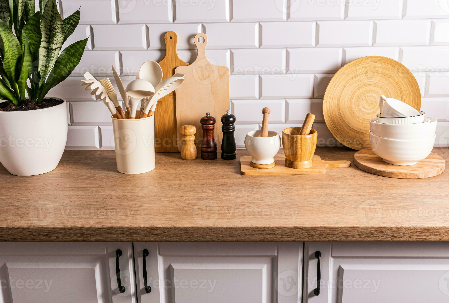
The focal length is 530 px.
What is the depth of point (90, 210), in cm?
130.6
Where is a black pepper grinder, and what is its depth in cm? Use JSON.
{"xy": [228, 136], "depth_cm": 163.1}
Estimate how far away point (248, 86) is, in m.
1.701
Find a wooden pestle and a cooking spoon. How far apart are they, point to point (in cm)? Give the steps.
Wooden pestle: pixel (265, 122), depth ≈ 153.6 cm
Cooking spoon: pixel (162, 93), depth ≈ 155.1 cm
Offset across the image ≈ 31.4 cm
Depth offset = 155.1 - 153.6 = 1.5 cm
Distance = √(offset across the image² + depth offset²) = √(31.4² + 1.5²) = 31.4 cm
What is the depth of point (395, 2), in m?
1.613
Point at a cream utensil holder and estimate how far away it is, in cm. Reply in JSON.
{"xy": [134, 144], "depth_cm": 150.0}
